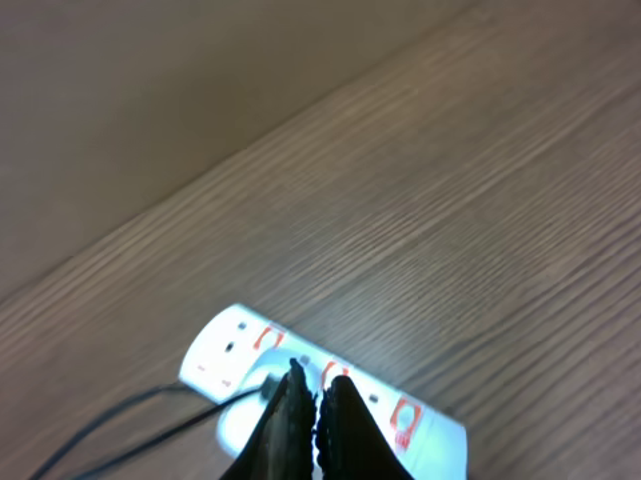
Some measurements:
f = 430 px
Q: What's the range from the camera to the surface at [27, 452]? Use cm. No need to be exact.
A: 34cm
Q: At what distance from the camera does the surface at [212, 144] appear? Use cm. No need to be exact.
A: 40cm
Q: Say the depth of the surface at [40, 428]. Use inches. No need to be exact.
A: 14in
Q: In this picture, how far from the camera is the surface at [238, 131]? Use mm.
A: 400mm
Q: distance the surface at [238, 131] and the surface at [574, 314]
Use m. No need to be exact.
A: 0.32m
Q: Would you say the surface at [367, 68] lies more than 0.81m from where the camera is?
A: nope
